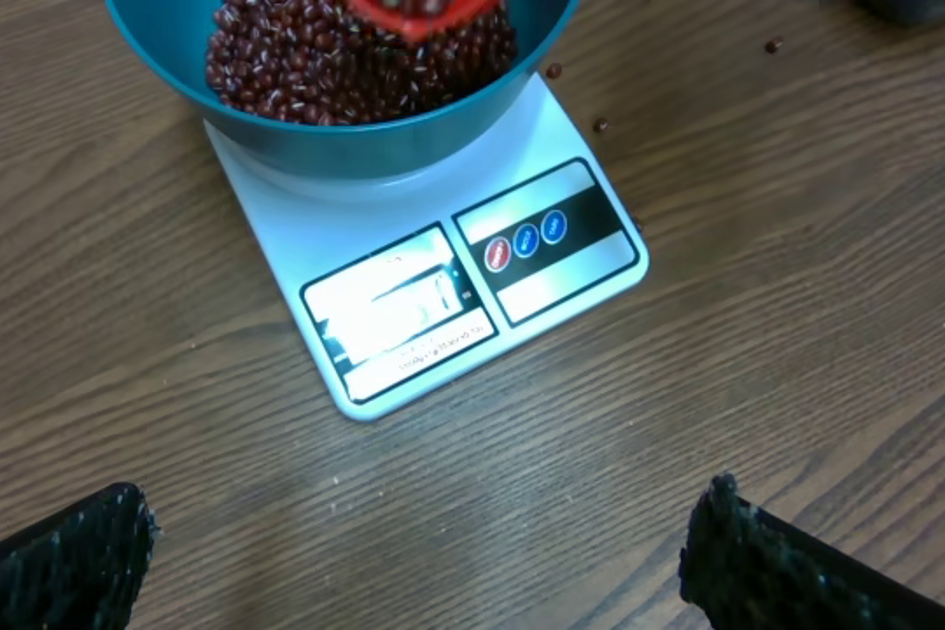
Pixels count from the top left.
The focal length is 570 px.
The left/right gap between the gripper fingers and the scoop near x=417, y=27 measures 4 millimetres left.
Per the wrist feed, pointing the jaws at the scoop near x=417, y=27 needs a move up.
Measured sideways from the fingers, the position of the blue bowl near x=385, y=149 is 14 millimetres left.
Along the camera's viewing axis, the blue bowl is 193 millimetres out.
